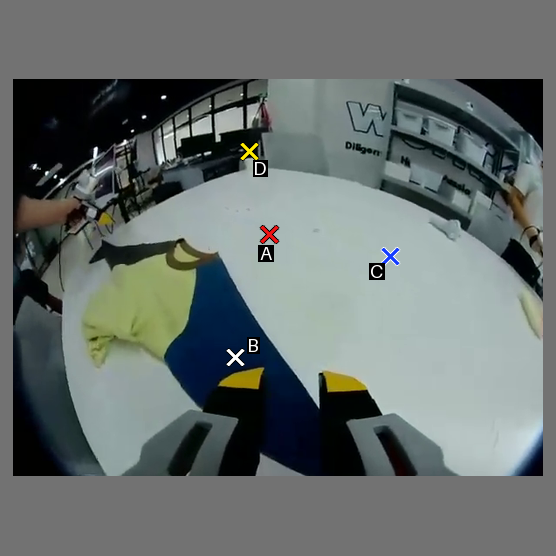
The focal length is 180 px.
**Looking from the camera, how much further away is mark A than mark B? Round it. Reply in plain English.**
That's about 20 cm.

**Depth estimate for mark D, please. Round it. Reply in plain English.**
Roughly 215 cm from the viewpoint.

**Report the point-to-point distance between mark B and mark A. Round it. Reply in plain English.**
Just about 27 cm.

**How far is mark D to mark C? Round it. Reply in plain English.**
The distance is about 259 cm.

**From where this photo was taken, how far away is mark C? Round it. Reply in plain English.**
33 cm.

